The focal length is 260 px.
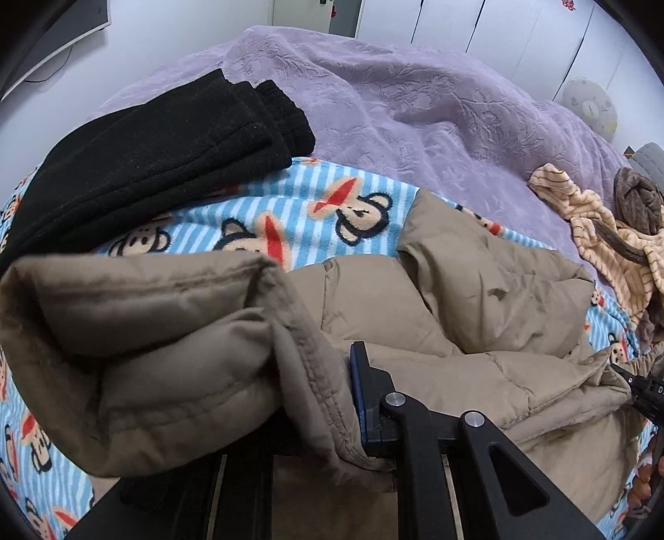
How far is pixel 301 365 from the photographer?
0.069 metres

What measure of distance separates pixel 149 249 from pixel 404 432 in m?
0.243

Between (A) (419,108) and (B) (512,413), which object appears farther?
(A) (419,108)

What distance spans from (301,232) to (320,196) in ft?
0.153

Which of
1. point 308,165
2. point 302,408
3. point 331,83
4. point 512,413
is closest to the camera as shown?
point 302,408

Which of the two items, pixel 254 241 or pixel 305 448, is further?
pixel 254 241

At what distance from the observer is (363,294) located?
162 mm

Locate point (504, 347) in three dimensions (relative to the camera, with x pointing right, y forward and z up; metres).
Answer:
(0.130, 0.159, -0.049)

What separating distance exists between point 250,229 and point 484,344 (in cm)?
20.8

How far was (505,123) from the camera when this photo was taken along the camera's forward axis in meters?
0.311

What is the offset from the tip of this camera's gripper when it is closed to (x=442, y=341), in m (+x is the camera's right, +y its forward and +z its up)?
(0.076, 0.034, -0.006)

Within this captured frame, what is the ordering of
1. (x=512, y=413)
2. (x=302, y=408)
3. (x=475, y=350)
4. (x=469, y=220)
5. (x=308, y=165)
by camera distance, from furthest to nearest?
(x=308, y=165), (x=469, y=220), (x=475, y=350), (x=512, y=413), (x=302, y=408)

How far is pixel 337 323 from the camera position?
15.3cm

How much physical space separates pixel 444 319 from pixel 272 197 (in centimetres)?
18.0

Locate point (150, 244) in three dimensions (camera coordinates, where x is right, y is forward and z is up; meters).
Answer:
(-0.174, 0.194, 0.037)

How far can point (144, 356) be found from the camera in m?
0.047

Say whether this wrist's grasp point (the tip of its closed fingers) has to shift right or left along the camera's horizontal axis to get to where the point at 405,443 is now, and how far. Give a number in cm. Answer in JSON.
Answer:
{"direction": "right", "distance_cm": 1.9}

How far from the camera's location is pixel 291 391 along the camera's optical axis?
0.064 m

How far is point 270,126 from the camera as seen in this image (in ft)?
0.707

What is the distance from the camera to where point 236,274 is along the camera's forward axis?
2.66 inches

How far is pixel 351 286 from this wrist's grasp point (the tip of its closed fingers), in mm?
48

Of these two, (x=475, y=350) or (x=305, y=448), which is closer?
(x=305, y=448)

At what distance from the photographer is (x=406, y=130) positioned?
1.093 feet

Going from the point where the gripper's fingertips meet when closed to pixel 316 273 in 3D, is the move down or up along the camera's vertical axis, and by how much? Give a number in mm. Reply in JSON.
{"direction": "up", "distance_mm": 41}

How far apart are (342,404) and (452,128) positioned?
1.510ft

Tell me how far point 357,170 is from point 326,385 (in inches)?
9.30

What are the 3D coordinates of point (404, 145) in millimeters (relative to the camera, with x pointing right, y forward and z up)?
(93, 297, 184)
